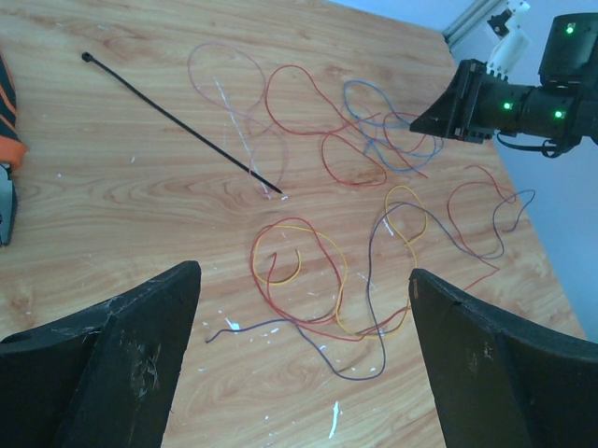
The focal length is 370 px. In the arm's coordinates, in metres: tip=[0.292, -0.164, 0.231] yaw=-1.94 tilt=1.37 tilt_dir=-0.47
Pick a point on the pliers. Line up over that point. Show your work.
Pliers: pixel (13, 149)
Spot straight below the gripper: (193, 344)
Error right in the picture ~ -0.171 m
Error up in the picture ~ 0.131 m
Picture right, in the arm's axes = (cos(yaw), sin(yaw)) = (cos(-1.94), sin(-1.94)) = (-0.361, -0.933)
Picture up, in the arm's axes = (-sin(yaw), cos(yaw)) = (0.933, -0.361)
Move = error right * picture right + error up * picture up = -0.171 * (-0.361, -0.933) + 0.131 * (0.933, -0.361) = (0.184, 0.112) m
Target = tip + move = (0.292, -0.164) + (0.184, 0.112) = (0.476, -0.052) m
Length of the move = sqrt(0.184**2 + 0.112**2) = 0.215 m
Already lined up (within 0.02 m)? 0.215 >= 0.02, so no
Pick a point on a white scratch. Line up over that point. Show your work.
White scratch: pixel (334, 410)
Spot straight below the gripper: (193, 344)
Error right in the picture ~ 0.151 m
Error up in the picture ~ -0.049 m
Picture right, in the arm's axes = (cos(yaw), sin(yaw)) = (cos(-1.94), sin(-1.94)) = (-0.361, -0.933)
Picture up, in the arm's axes = (-sin(yaw), cos(yaw)) = (0.933, -0.361)
Move = error right * picture right + error up * picture up = 0.151 * (-0.361, -0.933) + (-0.049) * (0.933, -0.361) = (-0.100, -0.123) m
Target = tip + move = (0.292, -0.164) + (-0.100, -0.123) = (0.192, -0.287) m
Length of the move = sqrt((-0.100)**2 + (-0.123)**2) = 0.159 m
Already lined up (within 0.02 m)? 0.159 >= 0.02, so no
